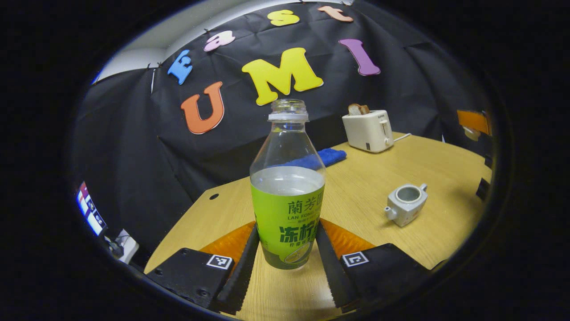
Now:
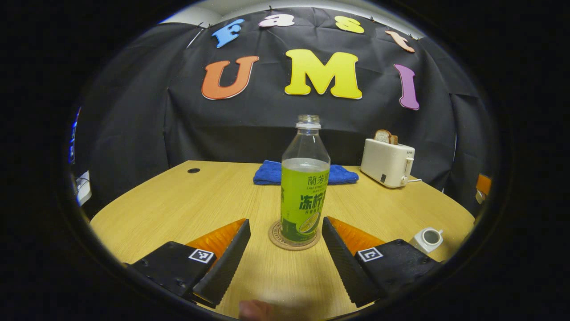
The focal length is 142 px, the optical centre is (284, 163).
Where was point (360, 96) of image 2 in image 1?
[321, 82]
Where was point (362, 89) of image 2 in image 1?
[321, 75]
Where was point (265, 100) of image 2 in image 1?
[244, 118]
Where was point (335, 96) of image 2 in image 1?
[300, 91]
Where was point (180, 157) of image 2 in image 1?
[198, 190]
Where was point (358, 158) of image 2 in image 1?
[344, 135]
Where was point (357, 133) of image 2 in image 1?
[333, 114]
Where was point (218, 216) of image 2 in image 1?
[247, 219]
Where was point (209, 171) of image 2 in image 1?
[226, 192]
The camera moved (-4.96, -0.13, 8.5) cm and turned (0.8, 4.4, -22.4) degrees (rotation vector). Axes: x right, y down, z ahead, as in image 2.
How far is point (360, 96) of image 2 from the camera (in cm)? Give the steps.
Match in image 1: (321, 82)
Lens distortion: too large to triangulate
Depth by eye ≈ 49.0 cm
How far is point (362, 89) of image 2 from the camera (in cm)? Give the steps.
Match in image 1: (321, 75)
Lens distortion: too large to triangulate
Depth by eye ≈ 47.8 cm
